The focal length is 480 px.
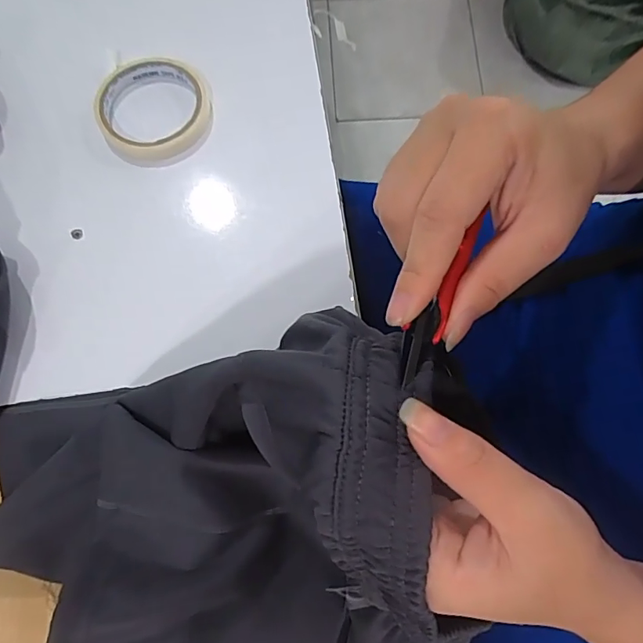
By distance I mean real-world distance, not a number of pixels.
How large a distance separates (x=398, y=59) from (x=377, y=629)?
1.524 metres

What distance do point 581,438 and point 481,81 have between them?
4.654ft

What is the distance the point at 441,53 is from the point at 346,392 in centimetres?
154.4

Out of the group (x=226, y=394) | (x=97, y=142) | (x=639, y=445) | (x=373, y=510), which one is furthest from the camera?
(x=97, y=142)

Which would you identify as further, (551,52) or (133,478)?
(551,52)

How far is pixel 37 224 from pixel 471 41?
1434 mm

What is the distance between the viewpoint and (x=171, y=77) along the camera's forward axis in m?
0.435

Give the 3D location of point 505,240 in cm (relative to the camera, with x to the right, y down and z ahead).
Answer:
(7.3, -3.2, 19.4)

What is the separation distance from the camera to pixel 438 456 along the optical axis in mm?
169

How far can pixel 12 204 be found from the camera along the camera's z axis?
0.403 meters

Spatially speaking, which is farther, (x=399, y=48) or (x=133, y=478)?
(x=399, y=48)

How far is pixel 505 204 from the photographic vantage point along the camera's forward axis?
199 mm

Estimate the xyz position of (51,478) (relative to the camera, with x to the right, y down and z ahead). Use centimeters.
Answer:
(-17.8, 10.5, 31.0)

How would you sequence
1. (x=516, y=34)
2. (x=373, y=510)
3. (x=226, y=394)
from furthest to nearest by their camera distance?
1. (x=516, y=34)
2. (x=226, y=394)
3. (x=373, y=510)

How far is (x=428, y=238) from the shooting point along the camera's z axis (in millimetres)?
179

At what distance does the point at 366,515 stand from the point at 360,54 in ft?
4.803

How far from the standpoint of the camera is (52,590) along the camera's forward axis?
1.041 ft

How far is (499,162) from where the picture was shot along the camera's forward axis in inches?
7.09

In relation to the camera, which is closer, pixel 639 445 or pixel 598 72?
pixel 639 445

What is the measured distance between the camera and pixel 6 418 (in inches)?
13.55

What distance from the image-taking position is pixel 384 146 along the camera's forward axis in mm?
1322

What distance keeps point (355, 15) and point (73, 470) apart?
1517mm

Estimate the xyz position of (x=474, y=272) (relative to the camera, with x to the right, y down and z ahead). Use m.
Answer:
(0.061, -0.018, 0.193)
